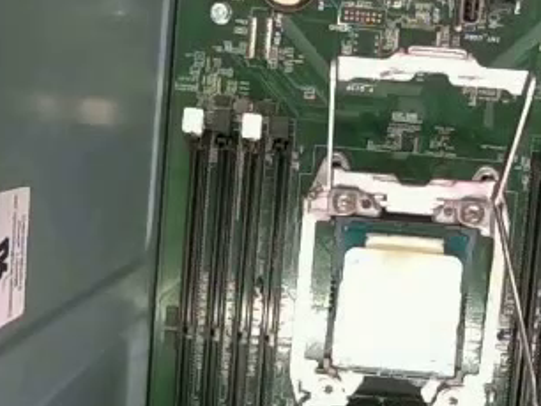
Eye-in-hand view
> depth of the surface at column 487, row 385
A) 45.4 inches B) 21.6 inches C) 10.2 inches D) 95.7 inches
C
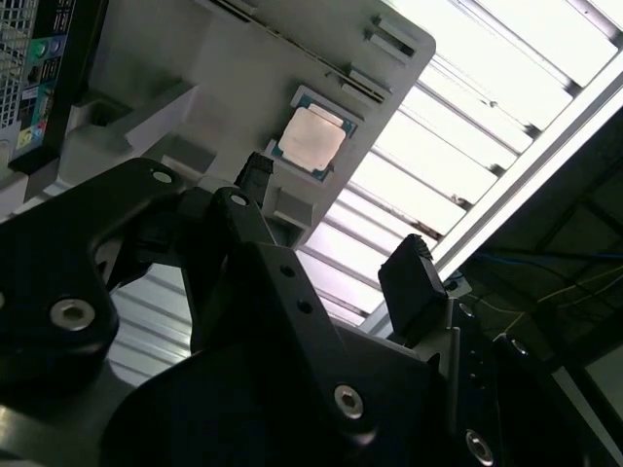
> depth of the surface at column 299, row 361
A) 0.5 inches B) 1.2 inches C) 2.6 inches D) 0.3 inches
C
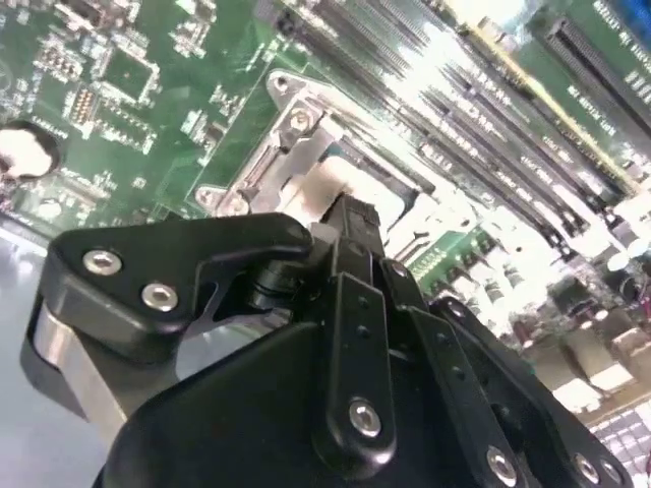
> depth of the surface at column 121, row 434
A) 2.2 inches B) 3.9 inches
A
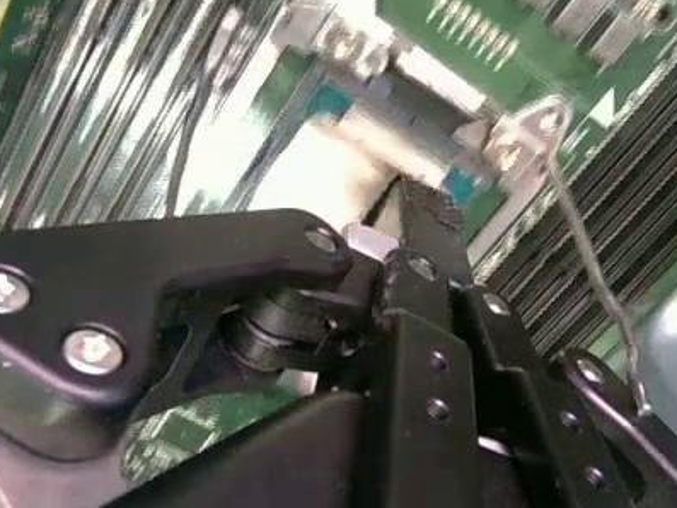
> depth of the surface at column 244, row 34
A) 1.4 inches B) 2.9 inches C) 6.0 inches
C
